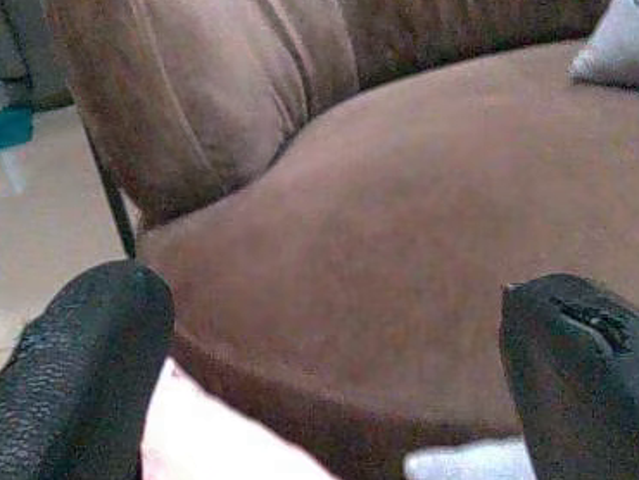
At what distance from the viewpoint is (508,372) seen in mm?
104

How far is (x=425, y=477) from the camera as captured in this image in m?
0.39

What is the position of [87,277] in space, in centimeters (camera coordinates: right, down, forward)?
(-3.0, 0.5, 8.9)

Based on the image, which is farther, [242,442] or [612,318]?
[242,442]

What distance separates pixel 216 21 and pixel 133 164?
0.14 meters

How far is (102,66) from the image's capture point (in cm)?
55.9

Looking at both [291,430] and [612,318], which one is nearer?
[612,318]

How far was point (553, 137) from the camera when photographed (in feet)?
1.87

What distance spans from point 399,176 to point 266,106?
0.18 meters

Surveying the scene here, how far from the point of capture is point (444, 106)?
0.68 meters

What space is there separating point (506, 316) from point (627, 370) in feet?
0.10

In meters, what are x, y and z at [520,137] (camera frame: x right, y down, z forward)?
(0.160, -0.082, 0.576)

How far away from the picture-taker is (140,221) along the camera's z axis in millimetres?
663

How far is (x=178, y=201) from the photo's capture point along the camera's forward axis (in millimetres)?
623

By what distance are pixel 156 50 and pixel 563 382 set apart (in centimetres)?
53.6

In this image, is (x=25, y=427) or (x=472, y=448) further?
(x=472, y=448)

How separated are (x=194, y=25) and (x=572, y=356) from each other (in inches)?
22.05

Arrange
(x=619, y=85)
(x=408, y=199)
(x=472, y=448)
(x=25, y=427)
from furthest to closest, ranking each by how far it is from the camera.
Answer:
(x=619, y=85), (x=408, y=199), (x=472, y=448), (x=25, y=427)

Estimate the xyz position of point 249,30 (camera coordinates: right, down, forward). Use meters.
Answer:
(-0.066, -0.196, 0.662)

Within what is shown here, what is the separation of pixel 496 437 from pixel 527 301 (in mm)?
347

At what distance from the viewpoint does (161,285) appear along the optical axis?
9.4 cm

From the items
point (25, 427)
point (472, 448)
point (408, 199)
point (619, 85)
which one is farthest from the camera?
point (619, 85)

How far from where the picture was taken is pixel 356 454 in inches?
18.22
